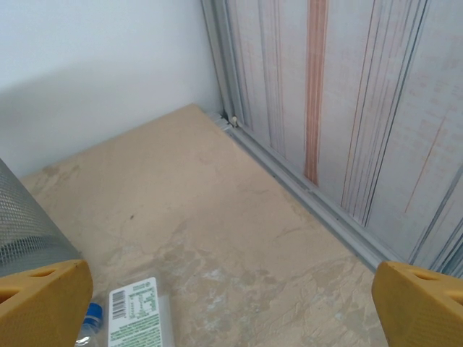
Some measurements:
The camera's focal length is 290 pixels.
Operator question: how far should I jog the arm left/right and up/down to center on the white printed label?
9.8 centimetres left; 18.9 centimetres down
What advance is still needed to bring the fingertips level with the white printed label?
11.7 centimetres
